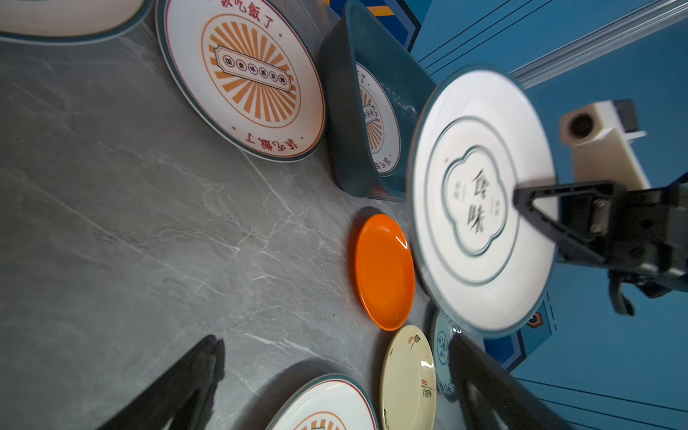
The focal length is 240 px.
Q: How far does the TCP still need to travel forward to reach the level of the plain orange round plate @ column 383, row 260 (cm)?
A: 23
Q: Measure the sideways offset of the plain orange round plate @ column 383, row 260 from the jaws. Report lengths in cm. Count left as positive.
A: -8
